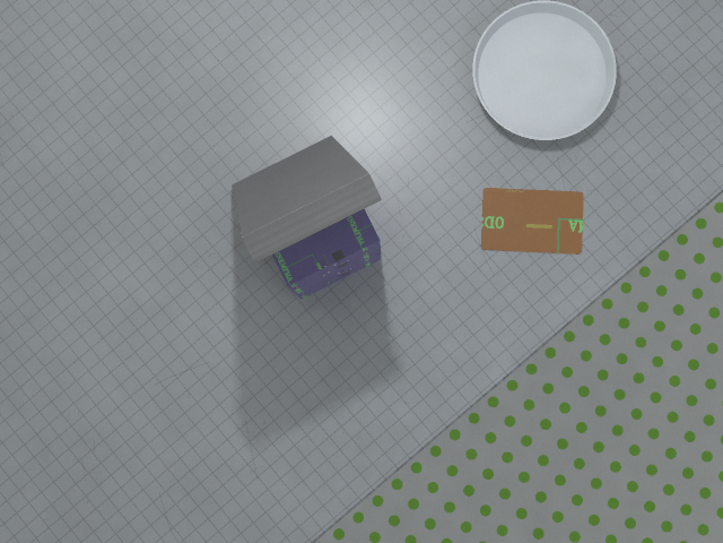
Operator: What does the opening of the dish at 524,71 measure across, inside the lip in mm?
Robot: 118
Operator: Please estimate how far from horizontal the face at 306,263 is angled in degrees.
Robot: 0
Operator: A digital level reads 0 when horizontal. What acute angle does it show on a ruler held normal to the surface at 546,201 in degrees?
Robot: 90
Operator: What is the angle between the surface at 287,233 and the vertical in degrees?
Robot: 67
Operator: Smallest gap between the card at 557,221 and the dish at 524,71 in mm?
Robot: 43
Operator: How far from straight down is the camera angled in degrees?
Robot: 6
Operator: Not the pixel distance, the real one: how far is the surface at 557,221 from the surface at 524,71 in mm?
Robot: 133
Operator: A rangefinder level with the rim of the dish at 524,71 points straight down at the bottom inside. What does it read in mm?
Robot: 14
